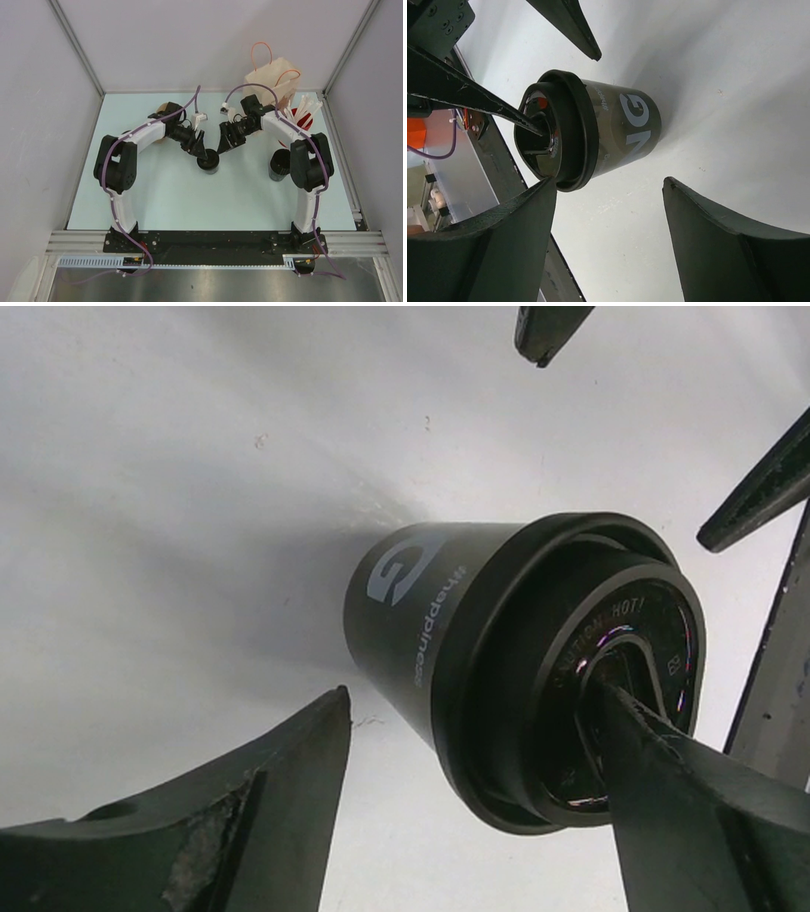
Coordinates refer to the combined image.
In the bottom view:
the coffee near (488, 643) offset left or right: right 0.004 m
